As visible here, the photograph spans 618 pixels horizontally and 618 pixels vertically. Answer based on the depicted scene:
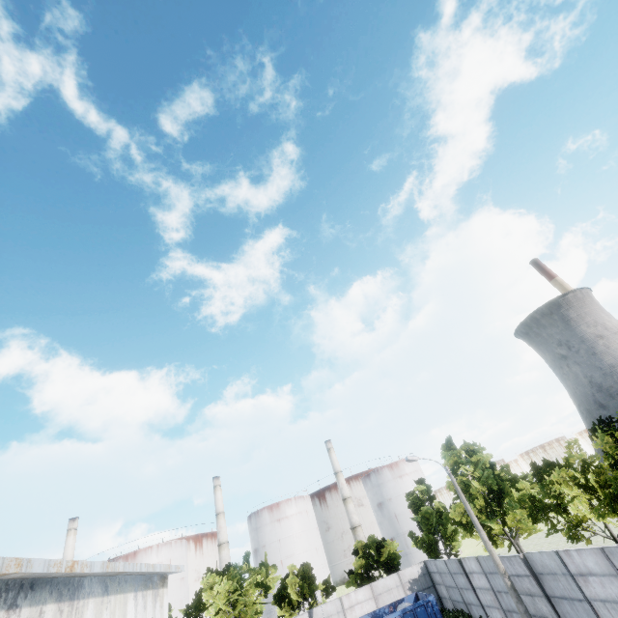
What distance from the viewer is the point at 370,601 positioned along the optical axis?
2848 centimetres

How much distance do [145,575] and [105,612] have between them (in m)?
2.42

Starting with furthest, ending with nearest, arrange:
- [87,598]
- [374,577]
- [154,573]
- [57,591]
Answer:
[374,577] > [154,573] > [87,598] > [57,591]

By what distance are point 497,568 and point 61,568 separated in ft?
72.4

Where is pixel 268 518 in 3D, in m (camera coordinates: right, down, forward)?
(-7.41, 38.67, 57.16)

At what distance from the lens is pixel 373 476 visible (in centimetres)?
6406

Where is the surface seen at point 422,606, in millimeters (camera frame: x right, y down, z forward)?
(8508, 22339, 23172)

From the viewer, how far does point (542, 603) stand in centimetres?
1661

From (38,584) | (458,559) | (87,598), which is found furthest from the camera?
(458,559)

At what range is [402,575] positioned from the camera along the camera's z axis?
29750 mm

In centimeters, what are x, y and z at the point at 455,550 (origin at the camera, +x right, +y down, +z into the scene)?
(1457, 2410, 3078)

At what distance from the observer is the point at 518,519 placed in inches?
858

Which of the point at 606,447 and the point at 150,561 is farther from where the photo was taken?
the point at 150,561

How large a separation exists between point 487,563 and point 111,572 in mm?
24316

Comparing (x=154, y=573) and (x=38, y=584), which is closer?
(x=38, y=584)

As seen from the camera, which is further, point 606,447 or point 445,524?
point 445,524

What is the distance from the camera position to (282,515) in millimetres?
57219

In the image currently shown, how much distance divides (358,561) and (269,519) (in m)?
30.2

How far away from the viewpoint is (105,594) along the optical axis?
276 inches

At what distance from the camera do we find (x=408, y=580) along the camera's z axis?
29500mm

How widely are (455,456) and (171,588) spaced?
184 ft

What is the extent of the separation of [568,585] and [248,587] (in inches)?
1134

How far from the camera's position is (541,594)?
16516 mm
